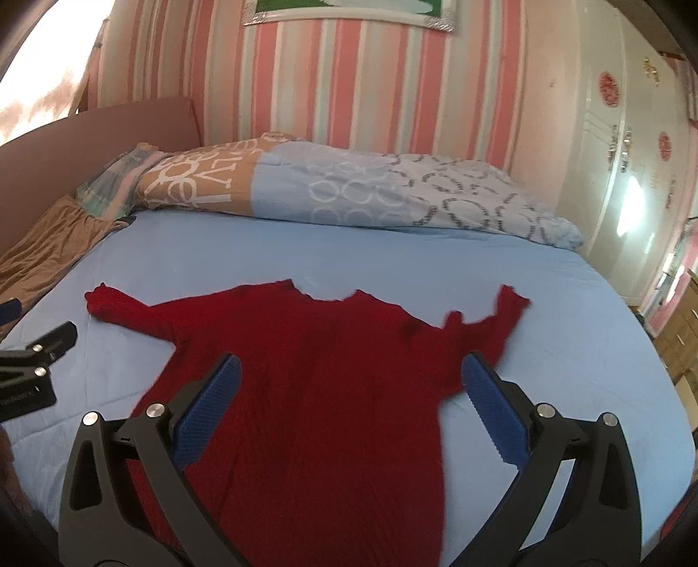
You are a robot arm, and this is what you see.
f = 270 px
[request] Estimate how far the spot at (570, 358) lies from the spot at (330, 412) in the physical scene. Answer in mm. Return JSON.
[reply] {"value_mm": 490}
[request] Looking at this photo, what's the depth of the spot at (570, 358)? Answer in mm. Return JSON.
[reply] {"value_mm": 400}
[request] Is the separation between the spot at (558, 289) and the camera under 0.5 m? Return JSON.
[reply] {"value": false}
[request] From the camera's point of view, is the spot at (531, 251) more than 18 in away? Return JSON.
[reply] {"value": true}
